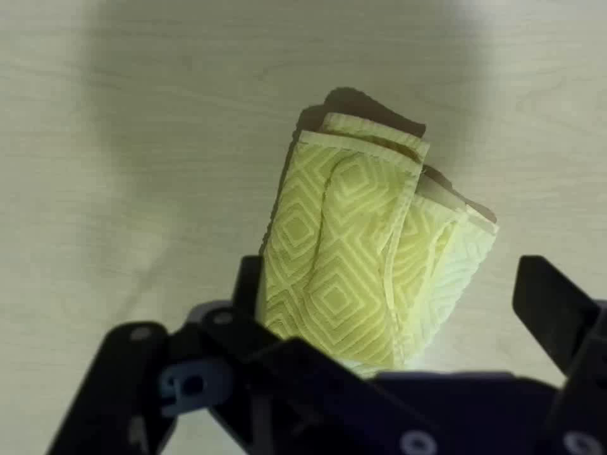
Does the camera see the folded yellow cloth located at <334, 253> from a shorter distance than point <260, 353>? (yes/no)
no

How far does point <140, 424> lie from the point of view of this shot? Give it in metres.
0.084 m

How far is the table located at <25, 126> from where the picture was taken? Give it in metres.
0.447 m

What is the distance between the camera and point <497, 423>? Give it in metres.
0.084 m

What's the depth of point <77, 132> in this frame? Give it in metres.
0.446 m

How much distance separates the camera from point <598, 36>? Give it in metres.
0.404 m

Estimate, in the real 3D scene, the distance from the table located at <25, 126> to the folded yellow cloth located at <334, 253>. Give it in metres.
0.319 m

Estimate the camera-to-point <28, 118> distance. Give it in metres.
0.445 m

